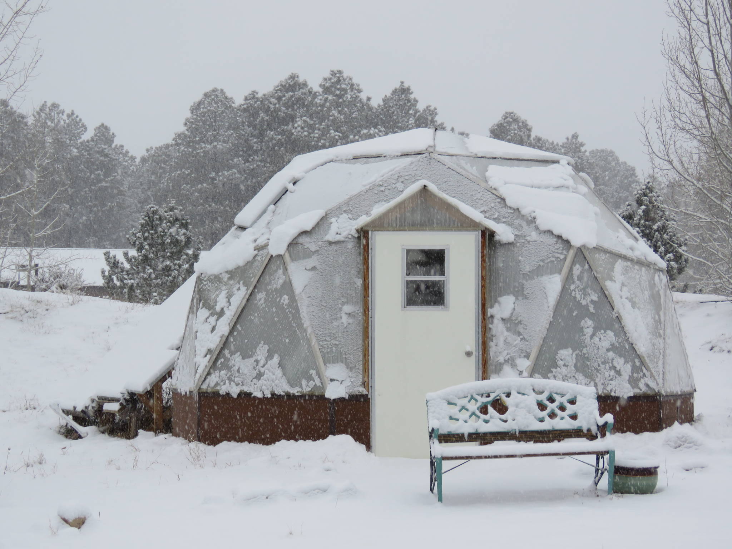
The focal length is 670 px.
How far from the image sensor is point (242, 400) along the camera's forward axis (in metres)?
7.32

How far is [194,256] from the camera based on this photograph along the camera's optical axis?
23.7 meters

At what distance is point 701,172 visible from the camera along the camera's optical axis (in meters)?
15.5

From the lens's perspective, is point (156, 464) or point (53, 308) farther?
point (53, 308)

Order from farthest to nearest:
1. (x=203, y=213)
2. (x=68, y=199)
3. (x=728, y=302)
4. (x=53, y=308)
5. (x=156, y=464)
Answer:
(x=68, y=199), (x=203, y=213), (x=728, y=302), (x=53, y=308), (x=156, y=464)

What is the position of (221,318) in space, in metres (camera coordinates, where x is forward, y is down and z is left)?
(7.73, 0.51, 1.66)

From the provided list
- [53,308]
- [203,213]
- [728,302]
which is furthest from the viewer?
[203,213]

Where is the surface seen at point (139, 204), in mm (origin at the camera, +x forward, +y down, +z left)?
(45625, -4732, 15438)

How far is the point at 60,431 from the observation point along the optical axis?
28.7 feet

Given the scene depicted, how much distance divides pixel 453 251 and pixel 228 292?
8.80ft

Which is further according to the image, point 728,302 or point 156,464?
point 728,302

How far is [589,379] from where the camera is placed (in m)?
7.08

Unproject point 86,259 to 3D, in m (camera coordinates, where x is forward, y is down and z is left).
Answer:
(31.41, -0.70, 13.09)

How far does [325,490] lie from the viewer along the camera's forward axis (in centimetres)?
529

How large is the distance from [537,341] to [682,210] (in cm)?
621

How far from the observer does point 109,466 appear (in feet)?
22.6

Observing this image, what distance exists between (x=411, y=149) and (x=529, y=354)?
110 inches

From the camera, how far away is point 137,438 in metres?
8.09

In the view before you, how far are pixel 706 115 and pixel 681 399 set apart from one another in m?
3.82

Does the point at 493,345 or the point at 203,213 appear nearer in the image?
the point at 493,345

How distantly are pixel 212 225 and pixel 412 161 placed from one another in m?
28.1

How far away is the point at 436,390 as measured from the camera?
7.02 m

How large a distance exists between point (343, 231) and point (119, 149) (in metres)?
51.2
